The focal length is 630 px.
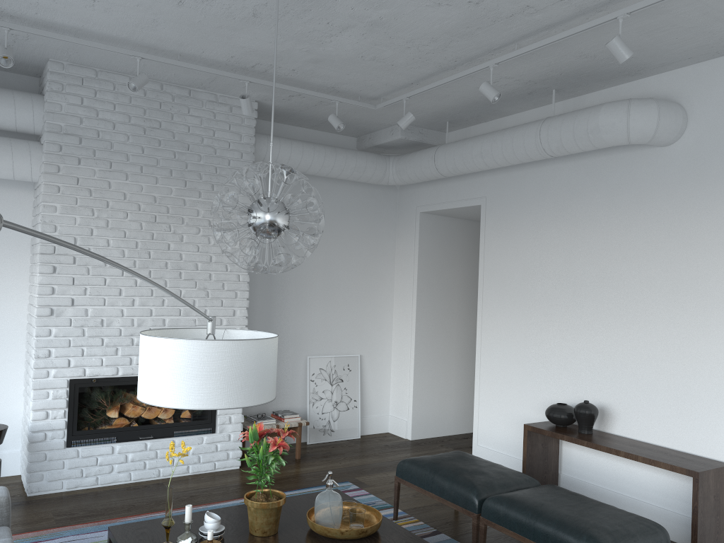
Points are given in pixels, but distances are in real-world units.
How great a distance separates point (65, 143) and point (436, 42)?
2.83 meters

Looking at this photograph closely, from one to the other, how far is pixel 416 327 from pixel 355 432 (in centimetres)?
129

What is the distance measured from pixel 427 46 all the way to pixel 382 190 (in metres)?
2.91

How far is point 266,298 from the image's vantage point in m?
6.22

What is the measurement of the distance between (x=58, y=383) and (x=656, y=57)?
481 centimetres

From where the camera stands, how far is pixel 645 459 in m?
3.97

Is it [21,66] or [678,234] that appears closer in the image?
[678,234]

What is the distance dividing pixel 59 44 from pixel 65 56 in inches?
9.7

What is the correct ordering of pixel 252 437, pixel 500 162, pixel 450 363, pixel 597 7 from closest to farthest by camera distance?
pixel 252 437, pixel 597 7, pixel 500 162, pixel 450 363

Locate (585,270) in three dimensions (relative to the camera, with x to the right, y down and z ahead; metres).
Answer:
(1.75, -0.01, 4.92)

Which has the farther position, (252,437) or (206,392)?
(252,437)

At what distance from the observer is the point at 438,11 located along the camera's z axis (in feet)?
11.8

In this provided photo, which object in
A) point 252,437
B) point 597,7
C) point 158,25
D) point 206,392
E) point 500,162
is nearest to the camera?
point 206,392

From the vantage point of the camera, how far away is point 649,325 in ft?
14.6

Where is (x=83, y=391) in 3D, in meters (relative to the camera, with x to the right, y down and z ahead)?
(-2.12, 0.91, 4.78)

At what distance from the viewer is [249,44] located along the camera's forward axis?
421cm

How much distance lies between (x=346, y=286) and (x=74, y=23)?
364cm

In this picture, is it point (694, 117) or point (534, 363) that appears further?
point (534, 363)

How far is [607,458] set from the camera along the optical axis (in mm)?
4678

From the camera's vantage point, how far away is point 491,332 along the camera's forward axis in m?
5.75

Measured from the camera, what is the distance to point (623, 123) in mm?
4247

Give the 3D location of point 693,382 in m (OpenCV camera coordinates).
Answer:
(2.20, 0.73, 4.16)

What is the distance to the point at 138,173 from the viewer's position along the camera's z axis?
4.99 metres
